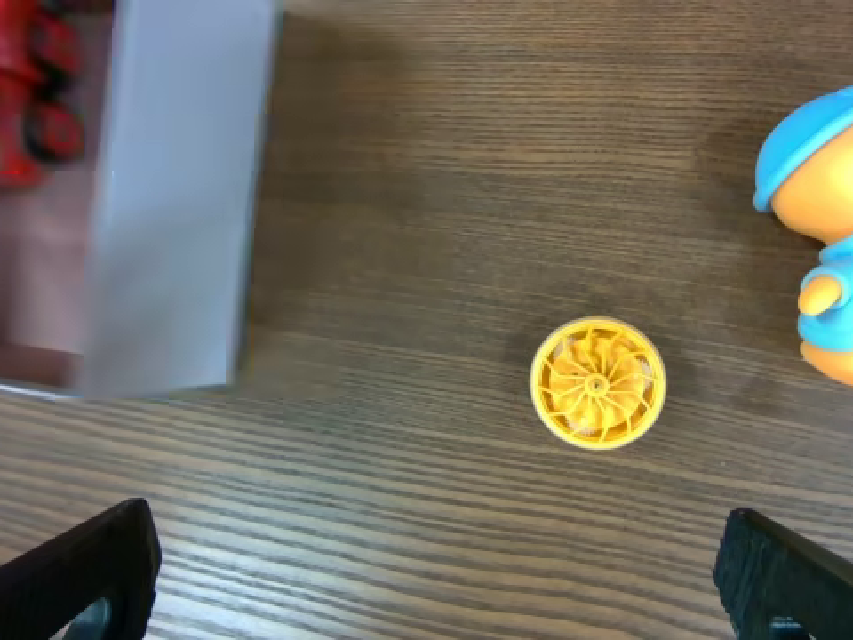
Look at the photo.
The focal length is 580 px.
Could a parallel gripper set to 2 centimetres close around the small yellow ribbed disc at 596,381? no
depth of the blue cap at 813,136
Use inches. 7.6 inches
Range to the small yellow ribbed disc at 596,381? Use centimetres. 22.1 centimetres
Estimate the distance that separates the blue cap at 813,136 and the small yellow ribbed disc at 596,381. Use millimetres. 112 millimetres
